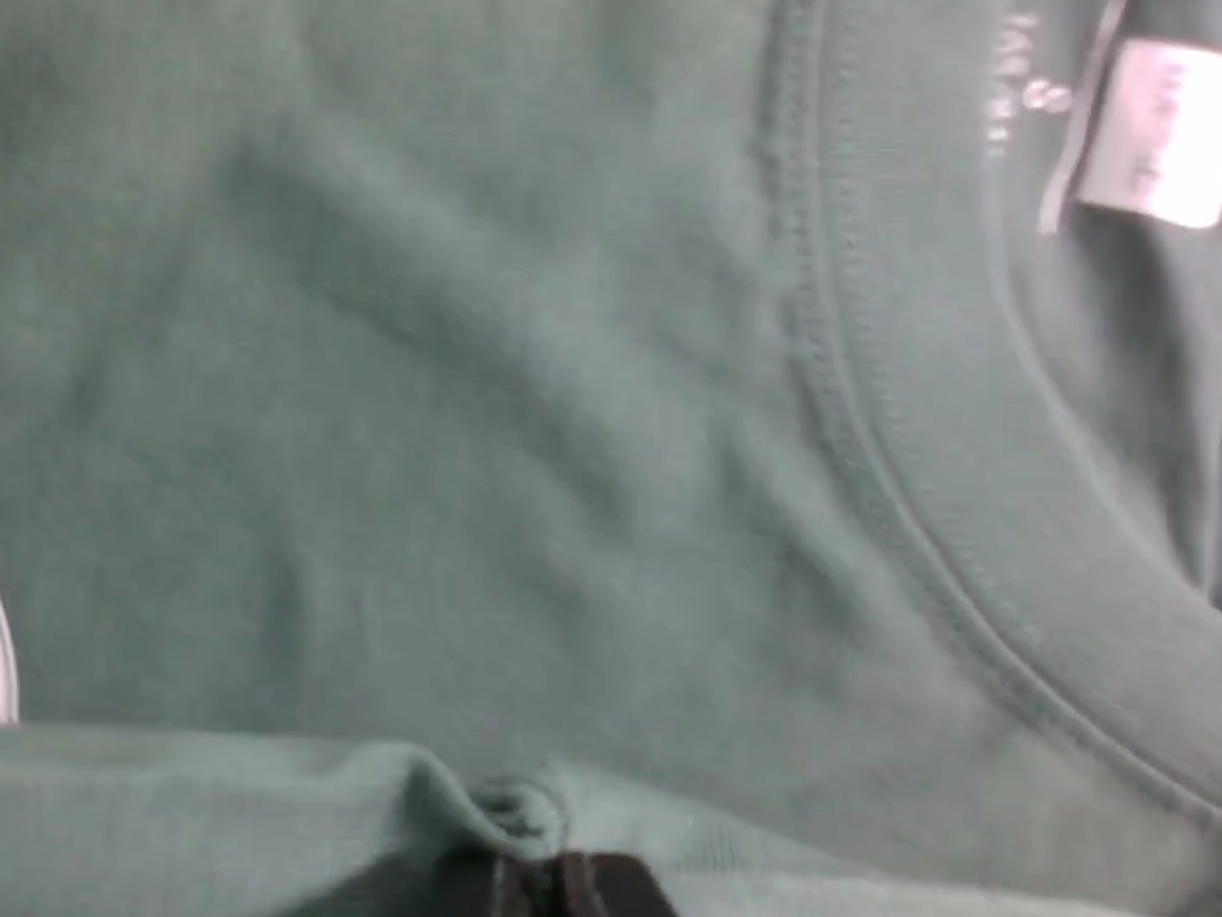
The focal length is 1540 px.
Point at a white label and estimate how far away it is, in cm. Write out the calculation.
Location: (1187, 92)
Opposite edges: (1152, 215), (1200, 48)
Apparent span = √((1200 - 1152)² + (215 - 48)²) = 174 px
Real span ≈ 2.0 cm
Depth = focal length · real span / apparent span = 1540 · 2.0 / 174 = 17.7 cm
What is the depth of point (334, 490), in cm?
18.4
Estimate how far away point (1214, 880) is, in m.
0.198
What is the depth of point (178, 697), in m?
0.185
